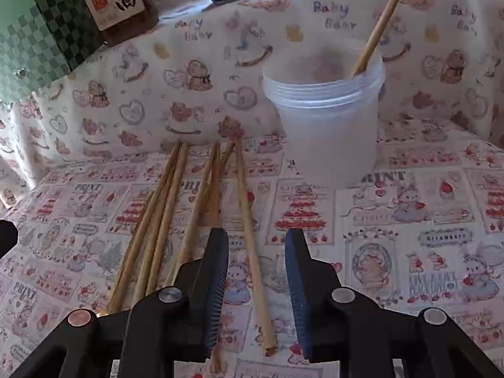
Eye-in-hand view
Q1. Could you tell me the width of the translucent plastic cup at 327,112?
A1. ~7.6 centimetres

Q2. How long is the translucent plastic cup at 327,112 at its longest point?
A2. ~13.1 centimetres

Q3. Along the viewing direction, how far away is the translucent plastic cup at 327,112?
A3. ~20.3 centimetres

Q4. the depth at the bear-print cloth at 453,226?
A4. ~19.4 centimetres

